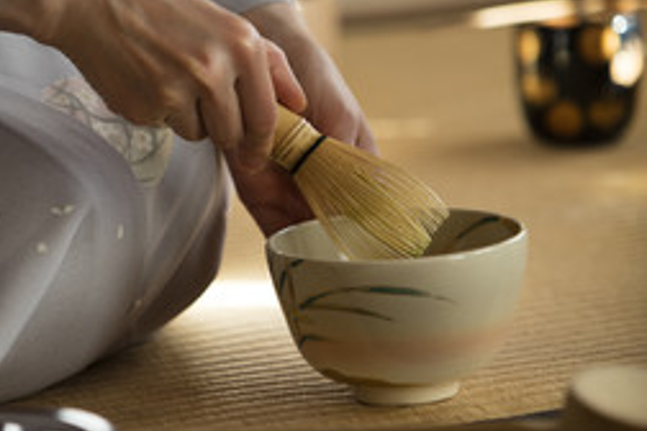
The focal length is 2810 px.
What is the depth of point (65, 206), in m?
1.379
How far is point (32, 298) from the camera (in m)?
1.356
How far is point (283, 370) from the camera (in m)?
1.426
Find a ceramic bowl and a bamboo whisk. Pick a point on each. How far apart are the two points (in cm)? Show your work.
Ceramic bowl: at (401, 306), depth ~ 129.7 cm
Bamboo whisk: at (358, 193), depth ~ 133.9 cm
Offset across the image ~ 5.5 cm
Depth offset = 133.9 - 129.7 = 4.2 cm
Straight-line distance = sqrt(offset across the image**2 + depth offset**2) = sqrt(5.5**2 + 4.2**2) = 6.9 cm
